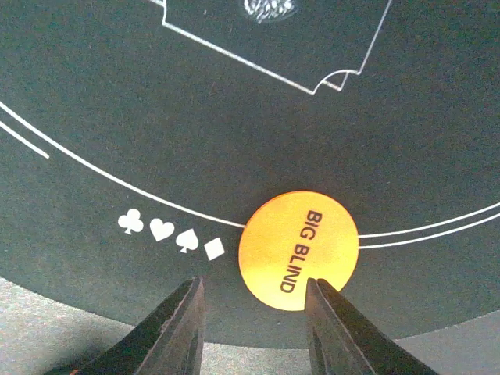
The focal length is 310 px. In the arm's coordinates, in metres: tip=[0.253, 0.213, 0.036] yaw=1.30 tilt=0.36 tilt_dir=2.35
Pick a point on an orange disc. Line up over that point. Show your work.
Orange disc: pixel (298, 251)
Where the gripper would land: (244, 266)
Error right in the image ≈ 0.021 m
Error up in the image ≈ 0.005 m
Image right, in the arm's axes = (cos(yaw), sin(yaw)) = (cos(1.30), sin(1.30)) = (0.267, 0.964)
Image up, in the arm's axes = (-sin(yaw), cos(yaw)) = (-0.964, 0.267)
Move = error right * image right + error up * image up = 0.021 * (0.267, 0.964) + 0.005 * (-0.964, 0.267) = (0.001, 0.022) m
Goal = tip + move = (0.253, 0.213) + (0.001, 0.022) = (0.254, 0.235) m
Distance to move = sqrt(0.001^2 + 0.022^2) = 0.022 m
Lined up before the move (within 0.02 m)? 0.022 >= 0.02, so no
